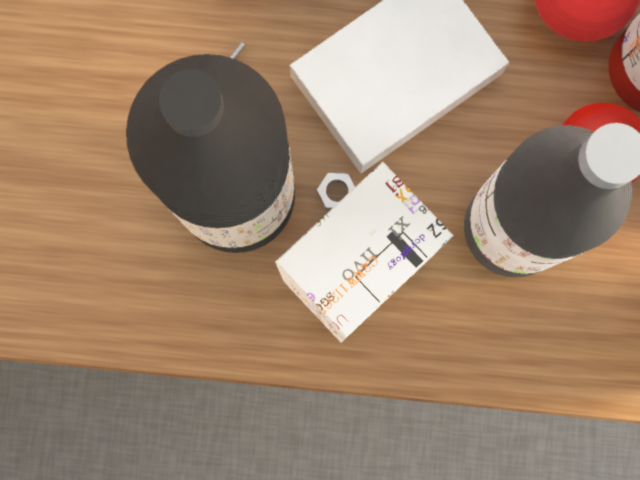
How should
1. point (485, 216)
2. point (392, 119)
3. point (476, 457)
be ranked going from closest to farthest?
point (485, 216) → point (392, 119) → point (476, 457)

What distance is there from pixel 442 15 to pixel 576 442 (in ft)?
2.98

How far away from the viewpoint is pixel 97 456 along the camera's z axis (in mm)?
1598

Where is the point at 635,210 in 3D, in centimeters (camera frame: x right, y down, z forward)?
(23.5, -2.2, 87.1)

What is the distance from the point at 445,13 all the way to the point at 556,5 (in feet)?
0.26

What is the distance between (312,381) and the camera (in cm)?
85.7

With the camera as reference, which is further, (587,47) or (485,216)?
(587,47)

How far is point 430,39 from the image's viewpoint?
848 millimetres

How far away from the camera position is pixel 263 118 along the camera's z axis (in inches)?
24.42

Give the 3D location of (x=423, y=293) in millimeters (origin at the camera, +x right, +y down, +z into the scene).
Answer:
(77, 40, 864)

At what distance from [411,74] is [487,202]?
0.14 metres

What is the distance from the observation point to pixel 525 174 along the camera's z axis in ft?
2.18

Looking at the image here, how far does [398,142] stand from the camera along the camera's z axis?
0.85m

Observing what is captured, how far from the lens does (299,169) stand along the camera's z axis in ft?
2.87

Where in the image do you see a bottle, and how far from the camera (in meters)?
[214,150], 0.595 meters

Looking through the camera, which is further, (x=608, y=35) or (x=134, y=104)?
(x=608, y=35)

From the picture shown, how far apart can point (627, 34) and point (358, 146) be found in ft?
0.68

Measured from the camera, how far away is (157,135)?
0.60 metres
